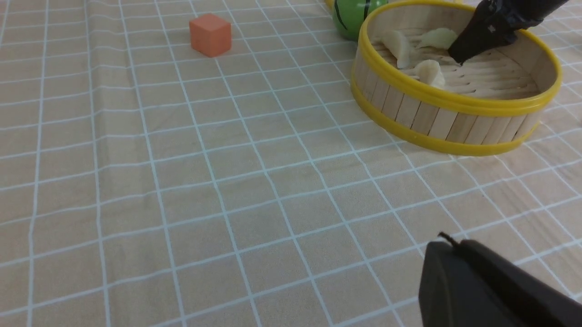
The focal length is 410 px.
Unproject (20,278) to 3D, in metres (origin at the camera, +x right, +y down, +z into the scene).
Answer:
(-0.194, 0.078, 0.293)

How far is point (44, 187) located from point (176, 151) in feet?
0.37

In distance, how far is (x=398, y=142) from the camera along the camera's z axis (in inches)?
16.99

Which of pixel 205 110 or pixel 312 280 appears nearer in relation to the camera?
pixel 312 280

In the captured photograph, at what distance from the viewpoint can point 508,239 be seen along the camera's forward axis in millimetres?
357

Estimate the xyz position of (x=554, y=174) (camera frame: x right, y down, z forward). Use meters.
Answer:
(0.266, 0.006, 0.421)

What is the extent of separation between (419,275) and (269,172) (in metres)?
0.16

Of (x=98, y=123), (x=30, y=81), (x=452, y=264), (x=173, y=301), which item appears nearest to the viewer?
(x=452, y=264)

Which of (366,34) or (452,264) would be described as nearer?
(452,264)

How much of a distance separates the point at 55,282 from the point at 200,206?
4.62 inches

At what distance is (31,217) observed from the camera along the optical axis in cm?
32.9

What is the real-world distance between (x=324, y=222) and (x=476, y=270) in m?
0.25

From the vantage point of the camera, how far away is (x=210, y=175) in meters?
0.38

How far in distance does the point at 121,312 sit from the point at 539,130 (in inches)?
18.17

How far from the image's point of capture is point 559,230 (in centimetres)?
37.1

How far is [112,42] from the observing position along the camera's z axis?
51.3cm

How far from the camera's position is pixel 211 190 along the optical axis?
14.31 inches

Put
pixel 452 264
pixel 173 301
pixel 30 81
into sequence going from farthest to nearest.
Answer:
1. pixel 30 81
2. pixel 173 301
3. pixel 452 264

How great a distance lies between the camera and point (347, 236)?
0.34 m

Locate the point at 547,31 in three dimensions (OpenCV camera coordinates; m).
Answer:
(0.400, -0.217, 0.649)

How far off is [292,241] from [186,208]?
94 mm

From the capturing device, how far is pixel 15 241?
312 mm
